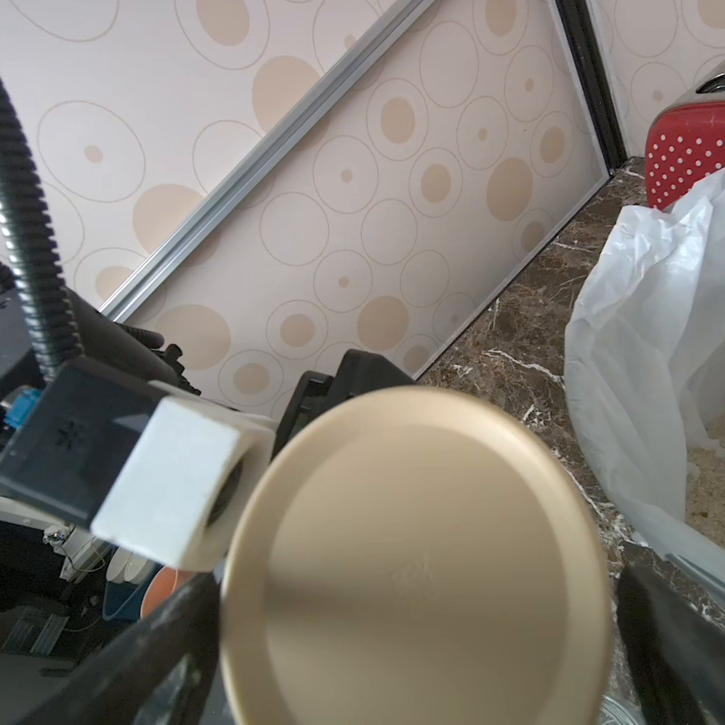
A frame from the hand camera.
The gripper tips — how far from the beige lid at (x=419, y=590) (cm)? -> 1.3 centimetres
